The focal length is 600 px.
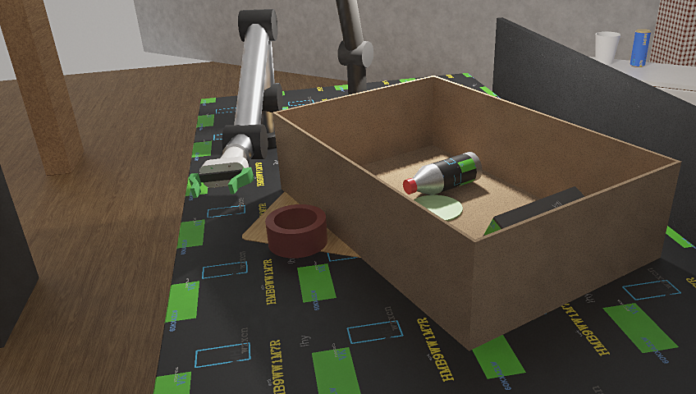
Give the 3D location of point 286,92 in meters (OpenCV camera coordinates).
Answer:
(-0.191, -0.327, 1.884)

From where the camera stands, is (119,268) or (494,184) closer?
(494,184)

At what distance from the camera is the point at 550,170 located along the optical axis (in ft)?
3.703

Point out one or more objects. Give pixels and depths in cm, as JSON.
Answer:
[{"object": "bottle", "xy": [445, 175], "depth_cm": 117.5}]

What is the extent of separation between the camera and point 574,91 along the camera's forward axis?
150.5cm

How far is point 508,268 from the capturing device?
2.564ft

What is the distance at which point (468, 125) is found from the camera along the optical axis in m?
1.303

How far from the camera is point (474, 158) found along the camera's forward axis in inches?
47.75

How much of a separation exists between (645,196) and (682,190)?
337mm

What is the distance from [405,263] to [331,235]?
0.753 feet

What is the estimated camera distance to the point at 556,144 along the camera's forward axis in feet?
3.604

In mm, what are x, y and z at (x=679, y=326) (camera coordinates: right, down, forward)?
(456, 178, 828)

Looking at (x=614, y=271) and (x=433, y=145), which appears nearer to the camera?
(x=614, y=271)

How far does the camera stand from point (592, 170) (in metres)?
1.043

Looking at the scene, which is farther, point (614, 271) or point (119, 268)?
point (119, 268)

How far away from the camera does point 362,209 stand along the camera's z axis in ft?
3.174

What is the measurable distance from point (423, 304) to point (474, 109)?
0.542m

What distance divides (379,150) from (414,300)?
0.531 metres
